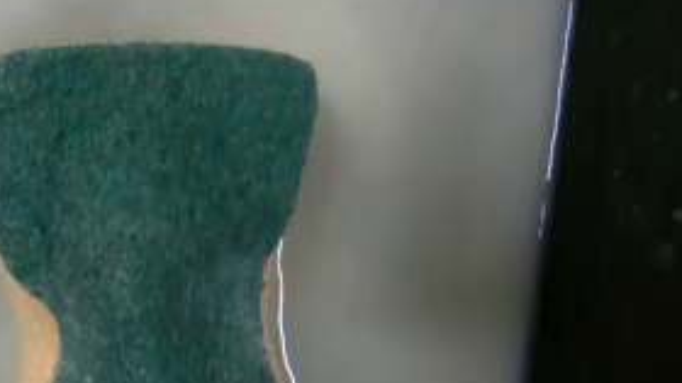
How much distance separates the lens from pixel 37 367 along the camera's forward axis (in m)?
0.138

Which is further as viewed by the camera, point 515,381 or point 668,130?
point 515,381

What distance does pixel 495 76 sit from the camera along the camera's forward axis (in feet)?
0.541

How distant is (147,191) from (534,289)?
88 millimetres

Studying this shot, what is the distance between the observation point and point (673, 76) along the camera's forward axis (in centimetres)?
14.7

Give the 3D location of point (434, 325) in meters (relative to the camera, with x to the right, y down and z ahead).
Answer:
(0.018, 0.027, 0.163)

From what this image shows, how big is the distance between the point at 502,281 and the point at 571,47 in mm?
48

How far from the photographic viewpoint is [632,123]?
0.153 m

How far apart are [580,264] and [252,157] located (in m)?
0.072

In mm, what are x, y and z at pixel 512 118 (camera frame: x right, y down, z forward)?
(33, -14, 166)

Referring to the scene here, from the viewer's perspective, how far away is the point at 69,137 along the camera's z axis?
111 mm

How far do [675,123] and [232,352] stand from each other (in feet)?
0.274

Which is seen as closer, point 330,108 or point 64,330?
point 64,330

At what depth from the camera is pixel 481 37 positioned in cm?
16.4

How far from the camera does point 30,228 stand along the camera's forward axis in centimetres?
11.1

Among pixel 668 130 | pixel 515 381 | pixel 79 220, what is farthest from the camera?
pixel 515 381

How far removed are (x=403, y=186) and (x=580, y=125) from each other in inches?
1.41

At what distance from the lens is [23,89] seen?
10.9cm

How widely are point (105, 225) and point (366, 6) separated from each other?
0.070 meters

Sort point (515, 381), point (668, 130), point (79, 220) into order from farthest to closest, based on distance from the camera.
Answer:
point (515, 381), point (668, 130), point (79, 220)

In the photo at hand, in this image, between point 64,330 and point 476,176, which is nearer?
point 64,330

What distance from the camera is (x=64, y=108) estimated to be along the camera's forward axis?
0.110 metres

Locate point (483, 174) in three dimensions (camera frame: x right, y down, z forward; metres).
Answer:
(0.027, -0.003, 0.165)
